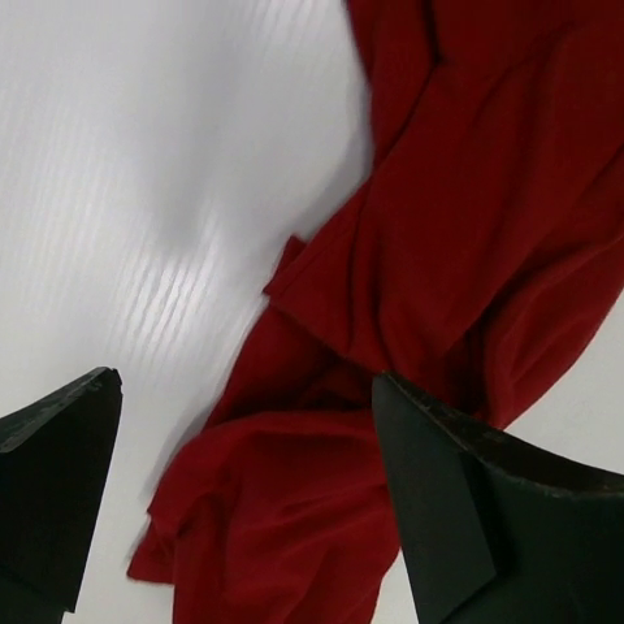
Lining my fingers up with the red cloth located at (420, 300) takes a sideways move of 0.07 metres to the right.
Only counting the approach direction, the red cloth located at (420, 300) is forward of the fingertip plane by 0.05 metres.
